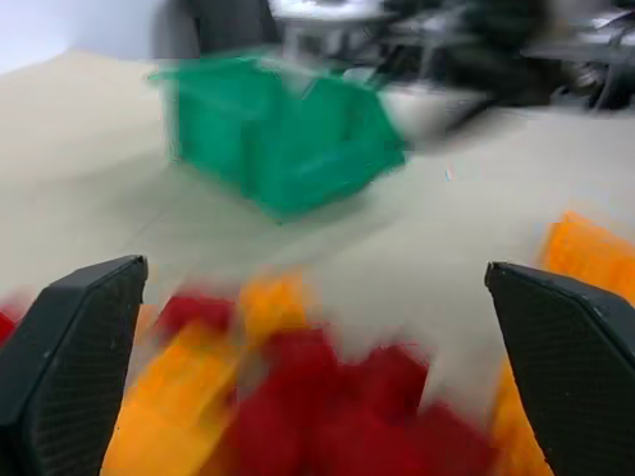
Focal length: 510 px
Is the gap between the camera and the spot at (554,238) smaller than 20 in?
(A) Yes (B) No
A
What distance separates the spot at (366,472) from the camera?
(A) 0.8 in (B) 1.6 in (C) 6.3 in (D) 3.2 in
C
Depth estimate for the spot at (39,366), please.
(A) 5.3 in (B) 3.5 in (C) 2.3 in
C
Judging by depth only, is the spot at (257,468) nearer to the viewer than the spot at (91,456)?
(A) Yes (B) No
B
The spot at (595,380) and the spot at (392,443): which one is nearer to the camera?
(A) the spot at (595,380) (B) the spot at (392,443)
A
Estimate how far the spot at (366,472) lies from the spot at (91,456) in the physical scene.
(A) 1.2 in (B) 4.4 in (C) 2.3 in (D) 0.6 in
B
